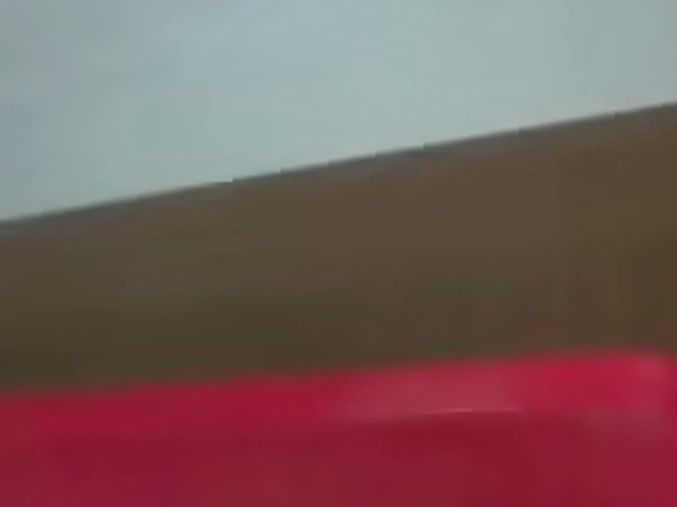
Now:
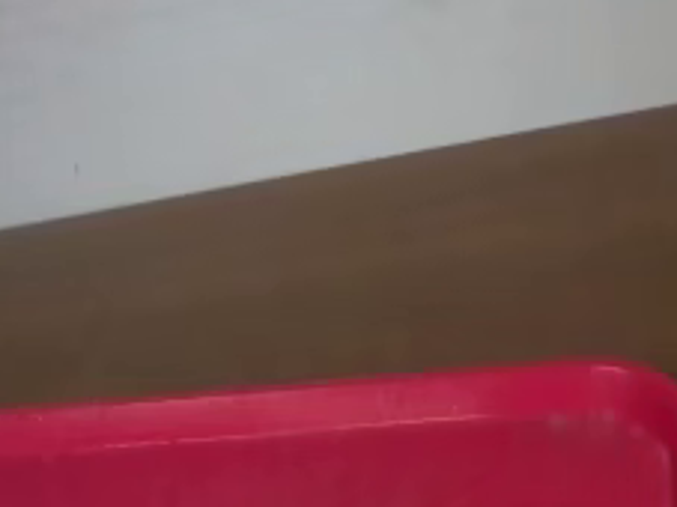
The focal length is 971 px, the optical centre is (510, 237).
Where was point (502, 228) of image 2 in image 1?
[542, 219]
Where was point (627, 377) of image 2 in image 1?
[669, 371]
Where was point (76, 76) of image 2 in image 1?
[119, 62]
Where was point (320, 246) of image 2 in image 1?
[360, 234]
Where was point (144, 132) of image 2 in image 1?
[186, 119]
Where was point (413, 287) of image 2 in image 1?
[452, 277]
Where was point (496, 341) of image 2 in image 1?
[536, 332]
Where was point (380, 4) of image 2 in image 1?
out of view
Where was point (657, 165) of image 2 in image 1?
out of view
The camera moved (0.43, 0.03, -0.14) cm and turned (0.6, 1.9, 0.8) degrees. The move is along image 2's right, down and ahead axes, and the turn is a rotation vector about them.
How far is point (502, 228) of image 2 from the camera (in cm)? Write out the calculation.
Same point in image 1: (542, 219)
Lens distortion: small
Corrected for the turn = (542, 219) rotated by (-0.6, -1.9, -0.8) degrees = (510, 229)
Parallax in x = 510 - 502 = 8 px, too small to triangulate
Depth by eye ≈ 52.7 cm
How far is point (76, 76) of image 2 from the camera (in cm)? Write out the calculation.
Same point in image 1: (119, 62)
Lens distortion: small
Corrected for the turn = (119, 62) rotated by (-0.6, -1.9, -0.8) degrees = (79, 76)
Parallax in x = 79 - 76 = 3 px, too small to triangulate
Depth by eye ≈ 62.4 cm
